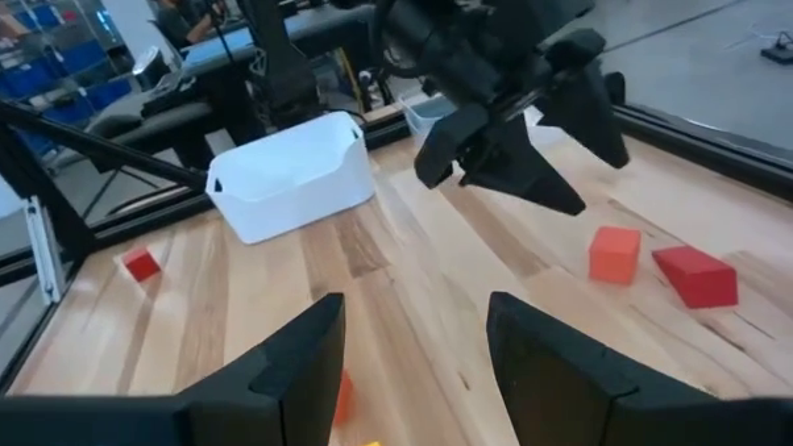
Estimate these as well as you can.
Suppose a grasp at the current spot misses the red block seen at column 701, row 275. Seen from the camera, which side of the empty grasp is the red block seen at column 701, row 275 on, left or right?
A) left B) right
B
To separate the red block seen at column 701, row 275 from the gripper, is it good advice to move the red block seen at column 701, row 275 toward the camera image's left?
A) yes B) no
B
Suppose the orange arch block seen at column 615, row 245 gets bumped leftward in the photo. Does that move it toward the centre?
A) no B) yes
B
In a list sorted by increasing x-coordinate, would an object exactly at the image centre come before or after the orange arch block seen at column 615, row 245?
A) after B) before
B
